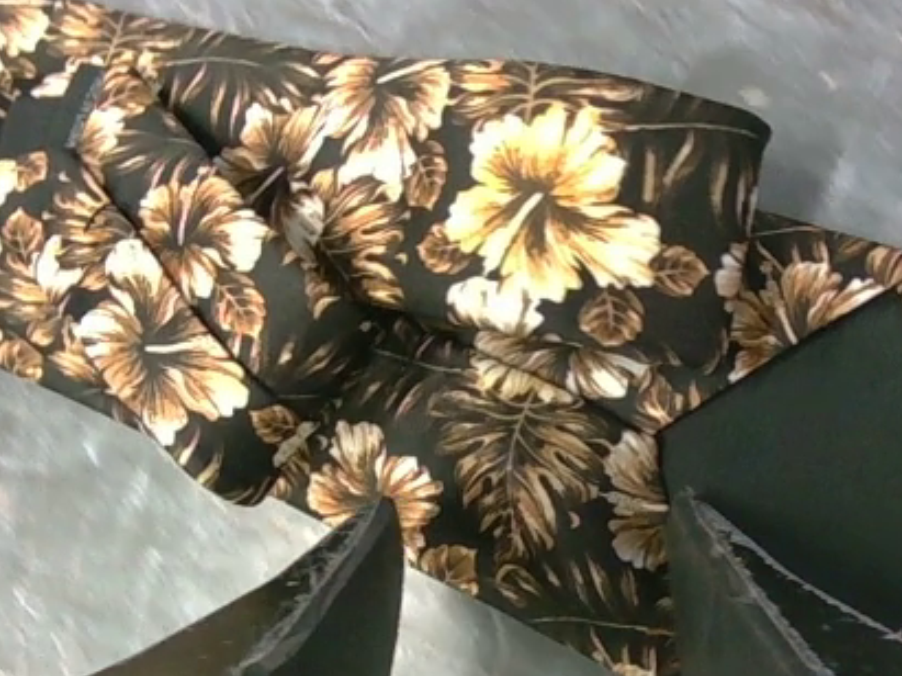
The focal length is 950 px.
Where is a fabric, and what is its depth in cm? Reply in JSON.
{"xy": [396, 275], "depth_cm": 13.8}
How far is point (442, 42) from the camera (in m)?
0.170
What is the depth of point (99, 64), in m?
0.169
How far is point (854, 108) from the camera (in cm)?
15.3
